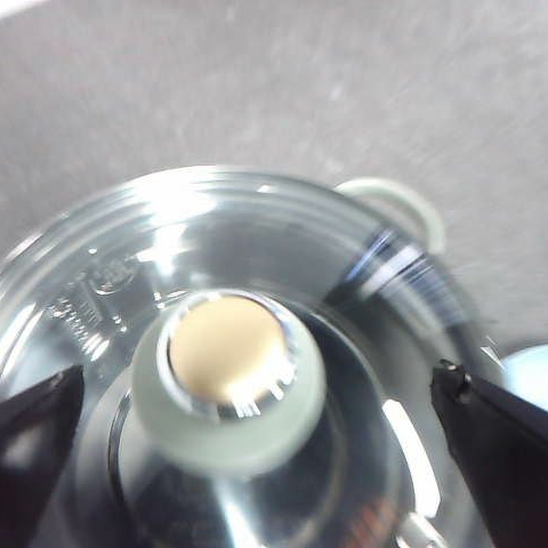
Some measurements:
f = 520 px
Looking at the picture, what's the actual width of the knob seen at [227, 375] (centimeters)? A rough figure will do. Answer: 4 centimeters.
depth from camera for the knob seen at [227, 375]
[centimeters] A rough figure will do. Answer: 17 centimeters.
